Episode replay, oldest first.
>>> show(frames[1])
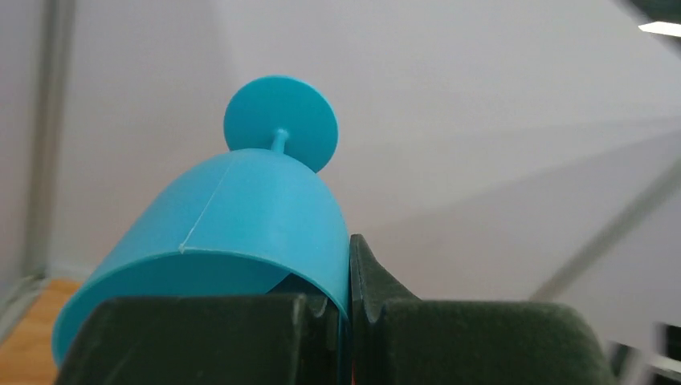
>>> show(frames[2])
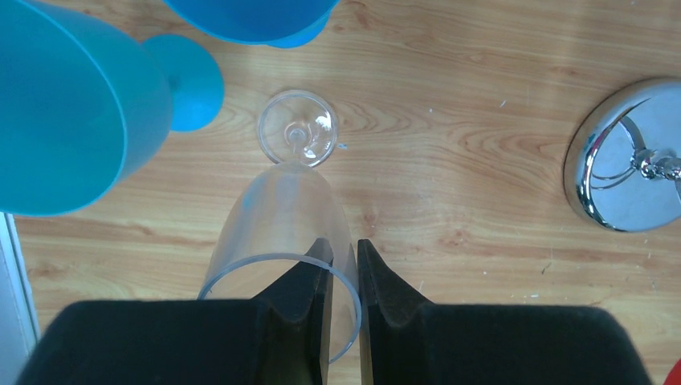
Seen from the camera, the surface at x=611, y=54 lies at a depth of 29.1 centimeters.
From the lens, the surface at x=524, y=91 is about 29.7 centimeters away.
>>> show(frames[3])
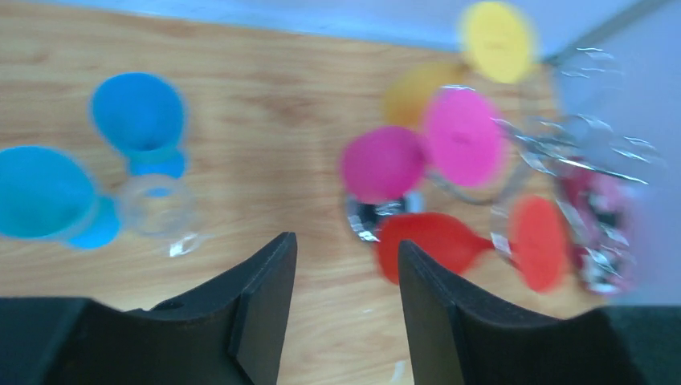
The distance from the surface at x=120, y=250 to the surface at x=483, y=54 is 47.8 centimeters.
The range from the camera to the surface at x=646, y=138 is 73.0 centimeters.
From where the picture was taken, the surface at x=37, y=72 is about 45.3 centimeters away.
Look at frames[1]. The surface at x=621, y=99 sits 68.1 centimeters from the camera.
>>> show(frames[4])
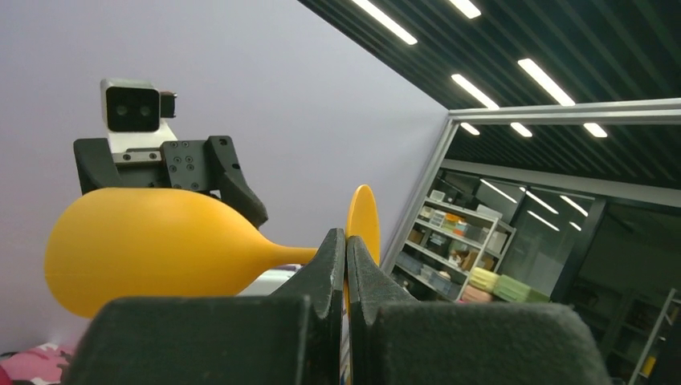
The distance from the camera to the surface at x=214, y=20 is 69.3 centimeters.
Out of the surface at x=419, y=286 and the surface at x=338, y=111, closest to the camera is the surface at x=338, y=111.
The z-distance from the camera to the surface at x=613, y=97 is 243.0 centimeters.
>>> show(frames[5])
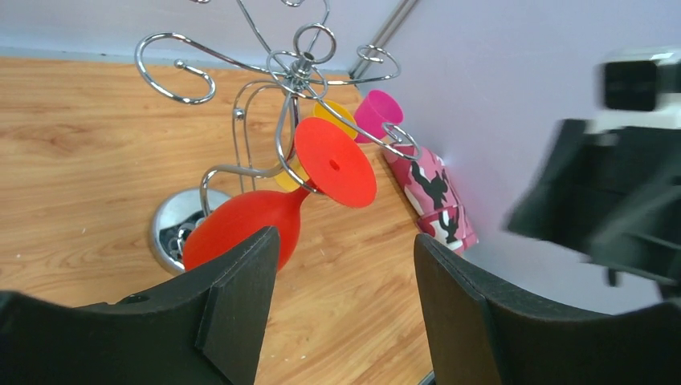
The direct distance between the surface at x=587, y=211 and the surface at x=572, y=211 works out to 0.9 centimeters.
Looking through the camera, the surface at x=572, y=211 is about 25.3 centimeters away.
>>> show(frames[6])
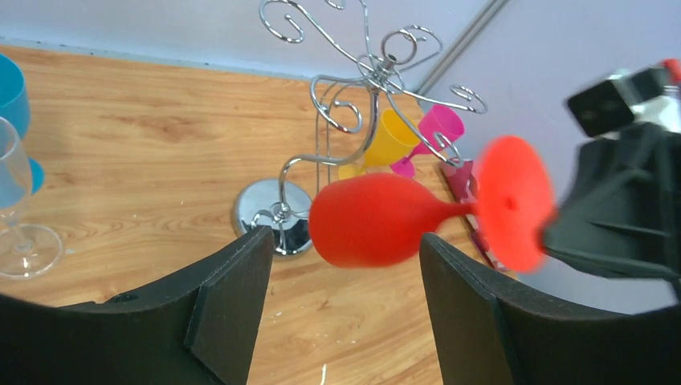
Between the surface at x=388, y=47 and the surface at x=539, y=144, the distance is 43.1 centimeters.
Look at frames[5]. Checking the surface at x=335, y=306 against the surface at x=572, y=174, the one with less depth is the surface at x=572, y=174.
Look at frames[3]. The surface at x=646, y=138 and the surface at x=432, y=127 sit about 75.4 centimeters from each other.
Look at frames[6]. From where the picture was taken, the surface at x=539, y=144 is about 80.7 centimeters away.
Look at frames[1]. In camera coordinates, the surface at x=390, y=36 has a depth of 55.5 centimeters.
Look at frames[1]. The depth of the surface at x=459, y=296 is 97.8 centimeters.
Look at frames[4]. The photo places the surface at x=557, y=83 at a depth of 255.1 centimeters.
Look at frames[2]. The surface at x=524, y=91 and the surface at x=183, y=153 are 29.9 centimeters apart.
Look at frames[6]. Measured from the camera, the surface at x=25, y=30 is 53.3 centimeters away.
